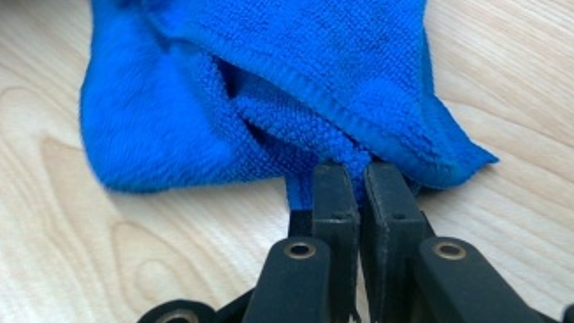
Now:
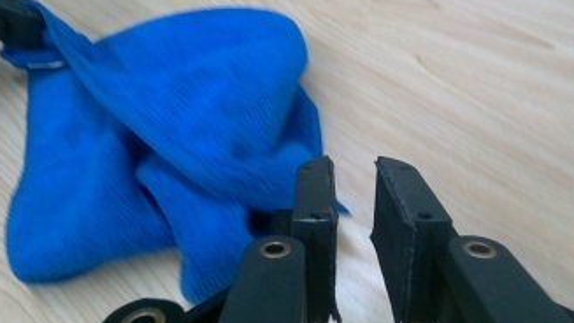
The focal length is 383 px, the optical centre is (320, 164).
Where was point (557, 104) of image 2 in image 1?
out of view
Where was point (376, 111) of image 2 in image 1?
out of view
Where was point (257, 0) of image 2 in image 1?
out of view
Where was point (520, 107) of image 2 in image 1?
out of view
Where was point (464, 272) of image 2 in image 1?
on the gripper
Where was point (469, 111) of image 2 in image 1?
out of view
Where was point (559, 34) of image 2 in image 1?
out of view
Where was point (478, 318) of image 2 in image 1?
on the gripper
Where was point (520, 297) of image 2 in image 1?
on the gripper
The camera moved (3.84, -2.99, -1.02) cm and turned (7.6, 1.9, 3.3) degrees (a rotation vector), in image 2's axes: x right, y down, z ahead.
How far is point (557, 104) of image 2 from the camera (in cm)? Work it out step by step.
Same point in image 1: out of view, so can't triangulate
Depth by eye ≈ 18.8 cm
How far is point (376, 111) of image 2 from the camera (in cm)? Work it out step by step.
Same point in image 1: out of view, so can't triangulate
Depth by eye ≈ 19.6 cm
